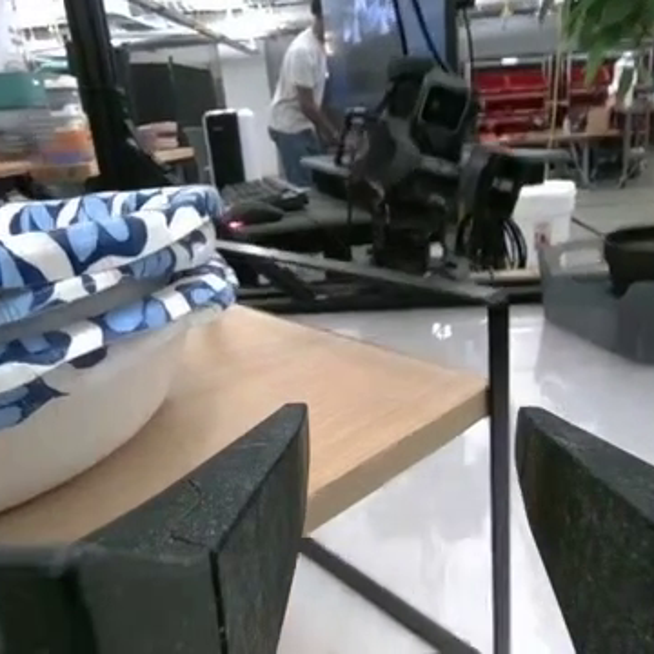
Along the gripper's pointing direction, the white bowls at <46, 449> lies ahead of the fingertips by 37 mm.
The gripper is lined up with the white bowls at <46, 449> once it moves 93 mm left and 28 mm down.
